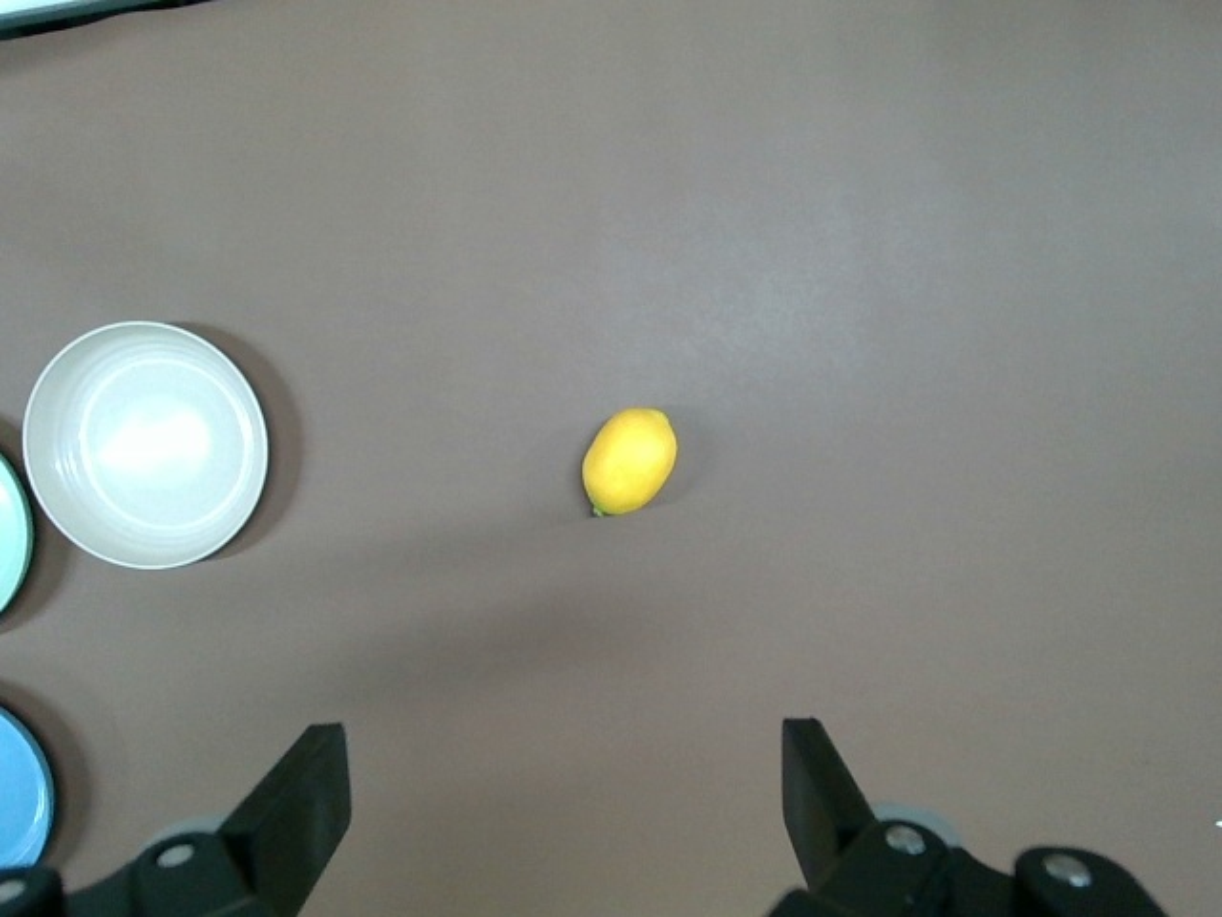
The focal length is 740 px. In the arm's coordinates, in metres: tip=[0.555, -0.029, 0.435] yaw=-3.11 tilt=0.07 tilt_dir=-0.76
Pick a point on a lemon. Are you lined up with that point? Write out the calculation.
Lemon: at (631, 463)
Where the gripper would land: (622, 506)
Offset right in the image ≈ 0.007 m
Offset up in the image ≈ 0.033 m
Image right, in the arm's axes = (cos(yaw), sin(yaw)) = (cos(-3.11), sin(-3.11)) = (-1.000, -0.032)
Image up, in the arm's axes = (-sin(yaw), cos(yaw)) = (0.032, -1.000)
Move = offset right · image right + offset up · image up = 0.007 · (-1.000, -0.032) + 0.033 · (0.032, -1.000) = (-0.006, -0.033) m
Goal = tip + move = (0.555, -0.029) + (-0.006, -0.033) = (0.549, -0.062) m
Distance to move = √((-0.006)² + (-0.033)²) = 0.034 m
Lined up (within 0.02 m)? 0.034 ≥ 0.02, so no
